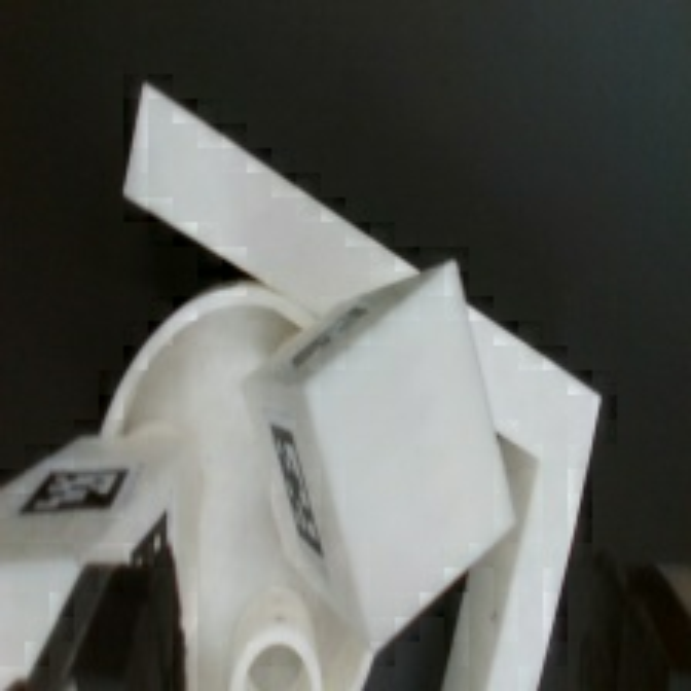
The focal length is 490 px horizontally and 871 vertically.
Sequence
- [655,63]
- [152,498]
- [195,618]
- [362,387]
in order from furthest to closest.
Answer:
[655,63]
[195,618]
[152,498]
[362,387]

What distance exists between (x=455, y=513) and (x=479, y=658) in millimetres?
106

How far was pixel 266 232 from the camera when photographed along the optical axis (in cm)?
15.8

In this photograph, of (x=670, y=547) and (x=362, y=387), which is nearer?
(x=362, y=387)

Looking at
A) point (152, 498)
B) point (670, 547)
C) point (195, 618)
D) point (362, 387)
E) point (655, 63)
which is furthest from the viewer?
point (670, 547)

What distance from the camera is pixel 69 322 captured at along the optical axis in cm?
17.8

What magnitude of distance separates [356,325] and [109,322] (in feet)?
0.368

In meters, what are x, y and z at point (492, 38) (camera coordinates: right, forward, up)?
(0.057, 0.197, 0.068)

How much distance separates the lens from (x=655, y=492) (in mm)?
227

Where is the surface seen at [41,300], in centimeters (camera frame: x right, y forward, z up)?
(-11.1, 17.5, 0.8)

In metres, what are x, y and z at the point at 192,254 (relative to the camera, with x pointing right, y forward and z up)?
(-0.059, 0.183, 0.018)

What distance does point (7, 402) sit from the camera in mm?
176

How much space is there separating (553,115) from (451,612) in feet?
0.416

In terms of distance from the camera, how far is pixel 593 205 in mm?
210

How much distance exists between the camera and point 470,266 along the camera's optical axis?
0.665 ft

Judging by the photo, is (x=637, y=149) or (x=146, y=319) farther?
(x=637, y=149)

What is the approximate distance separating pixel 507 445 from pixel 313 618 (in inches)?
3.48

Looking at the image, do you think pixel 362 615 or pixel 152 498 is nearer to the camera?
pixel 362 615

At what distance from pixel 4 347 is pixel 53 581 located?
106 millimetres

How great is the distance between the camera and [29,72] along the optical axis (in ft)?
0.556

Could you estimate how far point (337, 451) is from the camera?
3.91 inches

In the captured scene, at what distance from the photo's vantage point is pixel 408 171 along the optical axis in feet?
0.640

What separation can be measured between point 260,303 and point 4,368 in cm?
9.6
